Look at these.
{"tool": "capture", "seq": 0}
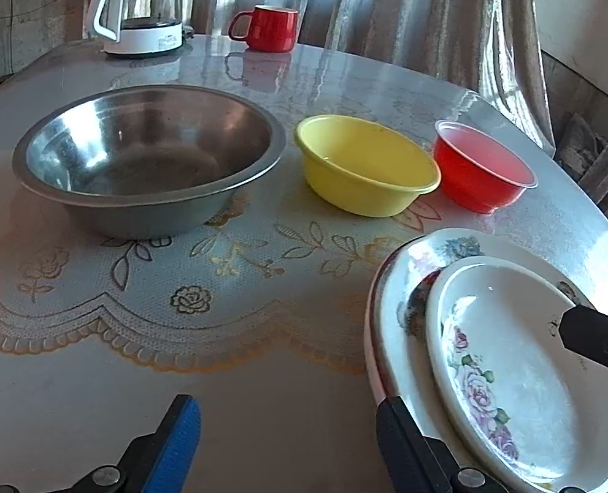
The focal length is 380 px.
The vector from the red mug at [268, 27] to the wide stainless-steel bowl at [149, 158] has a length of 473 millimeters.
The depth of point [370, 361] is 150 millimeters.
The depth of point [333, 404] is 163 millimeters.
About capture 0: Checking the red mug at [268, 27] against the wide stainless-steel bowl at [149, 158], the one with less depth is the wide stainless-steel bowl.
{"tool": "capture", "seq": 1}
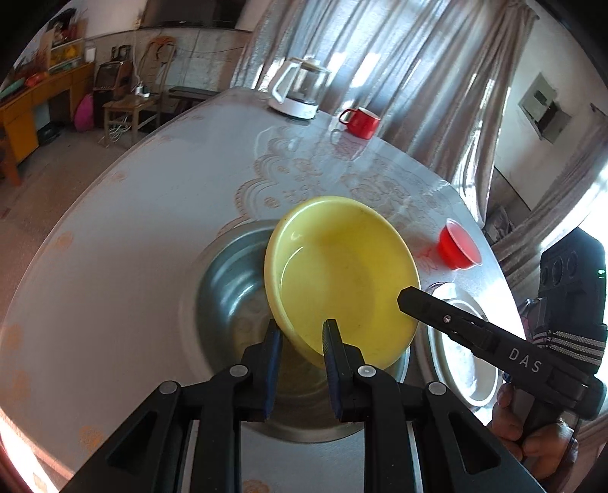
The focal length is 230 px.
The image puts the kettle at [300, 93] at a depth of 494 millimeters.
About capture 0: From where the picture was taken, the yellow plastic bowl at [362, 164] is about 327 millimeters away.
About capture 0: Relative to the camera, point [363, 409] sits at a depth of 165 millimeters.
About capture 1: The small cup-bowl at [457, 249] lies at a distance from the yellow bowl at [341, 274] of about 300 millimeters.
